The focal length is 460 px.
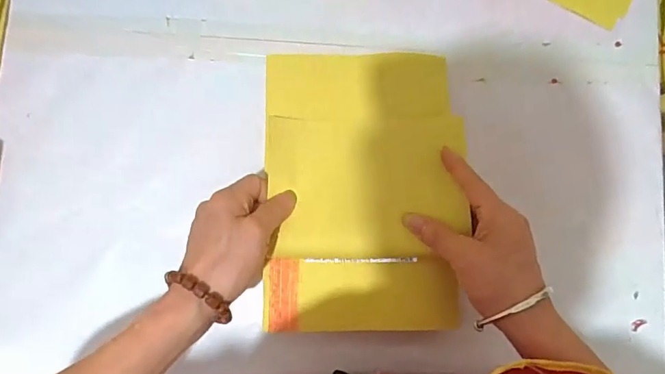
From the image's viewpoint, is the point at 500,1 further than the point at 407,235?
Yes

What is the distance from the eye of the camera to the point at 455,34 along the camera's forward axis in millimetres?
448

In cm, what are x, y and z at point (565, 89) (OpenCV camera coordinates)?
(22.0, -9.2, 43.7)

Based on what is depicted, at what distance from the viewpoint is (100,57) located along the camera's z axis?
17.41 inches

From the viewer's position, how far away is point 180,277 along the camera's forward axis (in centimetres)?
29.2

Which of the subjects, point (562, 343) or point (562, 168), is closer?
point (562, 343)

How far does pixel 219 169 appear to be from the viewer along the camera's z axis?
0.499m

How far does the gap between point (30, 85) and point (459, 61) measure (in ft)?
1.323

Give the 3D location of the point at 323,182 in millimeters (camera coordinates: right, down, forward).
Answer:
(-7, -4, 369)

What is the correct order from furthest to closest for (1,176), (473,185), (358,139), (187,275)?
(1,176) > (358,139) > (473,185) > (187,275)

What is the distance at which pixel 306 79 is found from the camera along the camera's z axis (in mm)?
388

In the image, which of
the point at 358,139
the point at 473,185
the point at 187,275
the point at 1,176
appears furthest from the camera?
the point at 1,176

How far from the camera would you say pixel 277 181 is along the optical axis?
36.9 cm

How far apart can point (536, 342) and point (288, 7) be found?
360mm

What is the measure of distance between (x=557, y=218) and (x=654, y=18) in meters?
0.218

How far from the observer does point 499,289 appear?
0.298 m

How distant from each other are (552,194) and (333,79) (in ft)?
0.756

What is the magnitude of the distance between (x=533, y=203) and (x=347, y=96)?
8.00 inches

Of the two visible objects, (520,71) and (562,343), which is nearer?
(562,343)

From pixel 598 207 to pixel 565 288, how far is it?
0.081 meters

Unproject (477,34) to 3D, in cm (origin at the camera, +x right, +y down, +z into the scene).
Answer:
(13.9, -14.6, 44.4)

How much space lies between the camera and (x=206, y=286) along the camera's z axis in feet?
0.963

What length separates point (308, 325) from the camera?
367 mm
